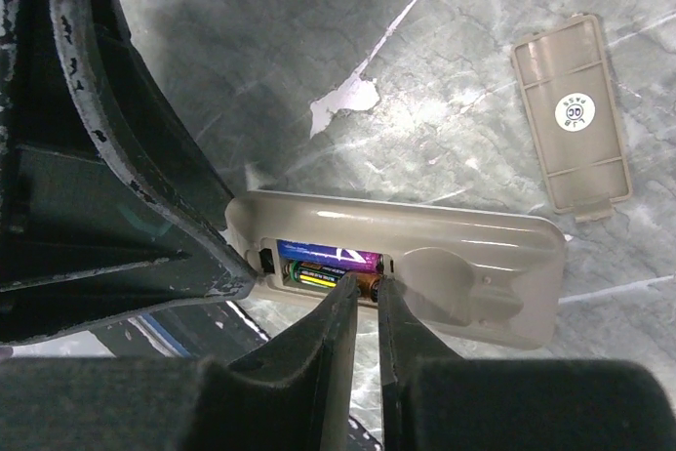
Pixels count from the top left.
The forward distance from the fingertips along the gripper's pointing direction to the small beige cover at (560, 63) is 3.6 cm.
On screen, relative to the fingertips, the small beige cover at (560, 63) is higher.
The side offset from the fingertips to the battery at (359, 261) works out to 0.3 cm left.
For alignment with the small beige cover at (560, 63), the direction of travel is right.
